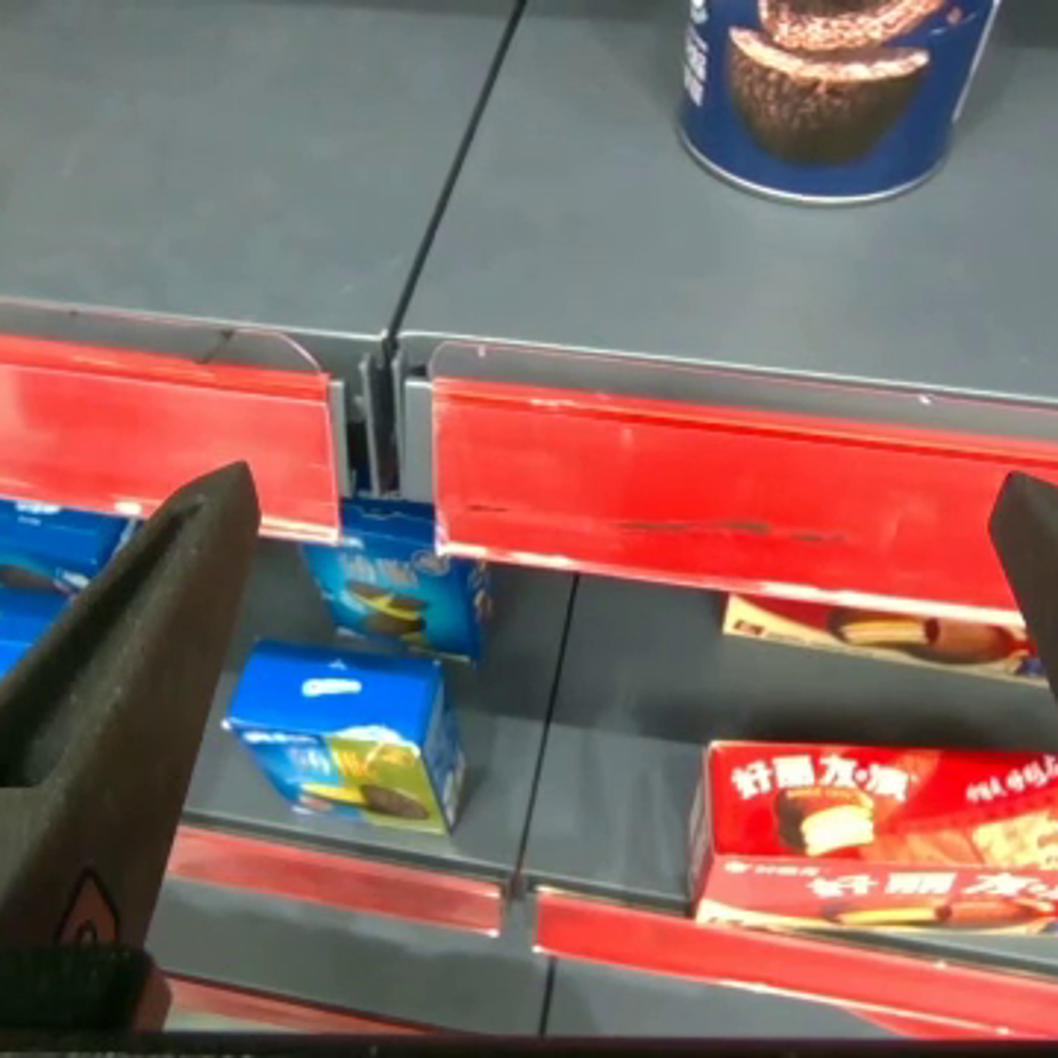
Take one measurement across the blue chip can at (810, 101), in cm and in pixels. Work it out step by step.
Real span ~ 6.1 cm
Endpoints: (683, 101), (962, 101)
Span in the image = 962 - 683 = 279 px
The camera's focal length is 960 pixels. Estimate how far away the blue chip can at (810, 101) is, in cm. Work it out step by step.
Distance = focal length * real span / span in the image = 960 * 6.1 / 279 = 21.0 cm
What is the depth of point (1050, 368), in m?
0.188
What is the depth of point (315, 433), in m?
0.209
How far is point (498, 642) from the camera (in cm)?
62.5
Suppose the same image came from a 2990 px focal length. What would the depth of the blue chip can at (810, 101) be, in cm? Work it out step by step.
Distance = focal length * real span / span in the image = 2990 * 6.1 / 279 = 65.4 cm
